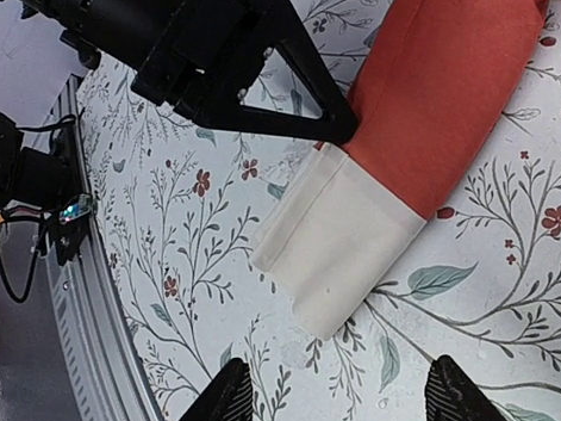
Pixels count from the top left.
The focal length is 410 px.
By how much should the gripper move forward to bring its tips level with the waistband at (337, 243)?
9.5 cm along the approach axis.
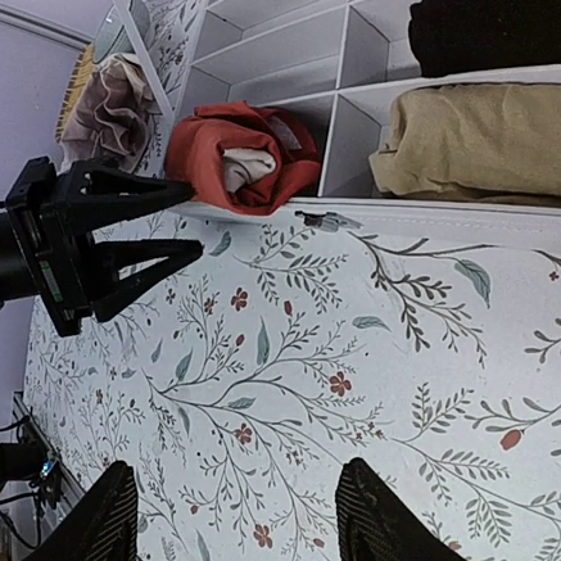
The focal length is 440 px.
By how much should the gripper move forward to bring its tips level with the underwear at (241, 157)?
16.3 cm along the approach axis.
